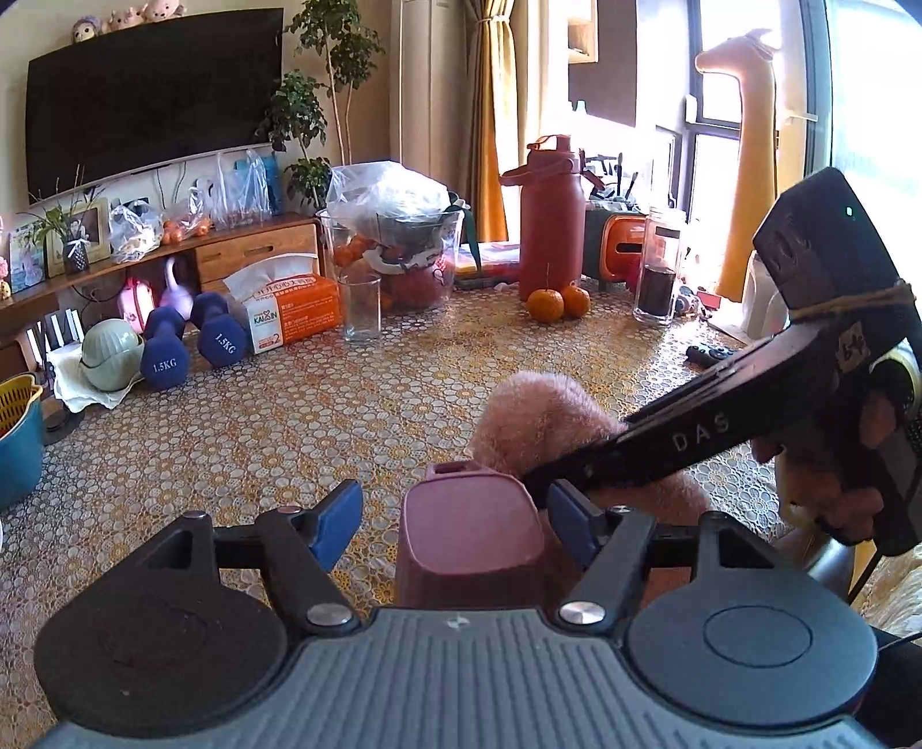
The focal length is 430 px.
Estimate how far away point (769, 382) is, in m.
0.111
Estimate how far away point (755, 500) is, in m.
0.288
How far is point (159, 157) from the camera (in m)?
1.308
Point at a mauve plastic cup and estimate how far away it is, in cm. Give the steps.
Position in the image: (470, 542)
Edge pixels: (398, 533), (546, 539)
Span in the image = sqrt((546 - 398)**2 + (539 - 533)**2) = 148 px
Physical span ~ 5.3 cm
Depth = focal length * physical span / span in the image = 430 * 5.3 / 148 = 15.4 cm
